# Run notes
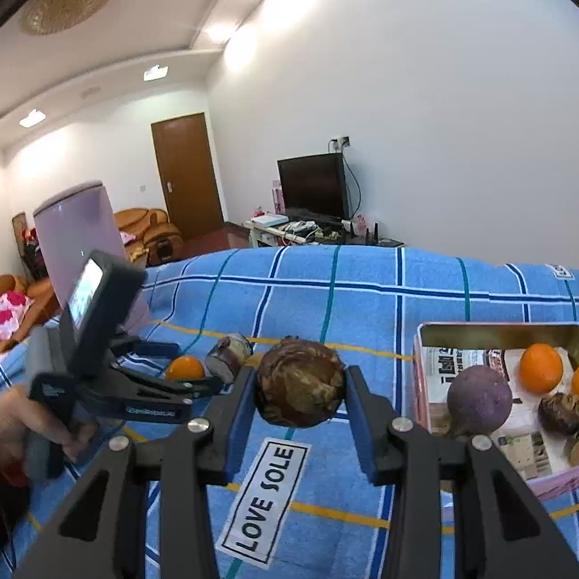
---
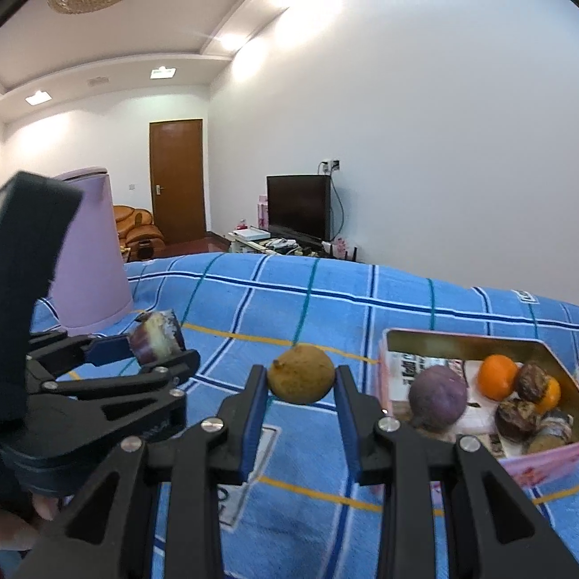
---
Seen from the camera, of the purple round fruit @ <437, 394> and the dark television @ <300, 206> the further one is the dark television.
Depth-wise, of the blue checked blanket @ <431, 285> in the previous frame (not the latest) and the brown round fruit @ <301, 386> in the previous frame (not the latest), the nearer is the brown round fruit.
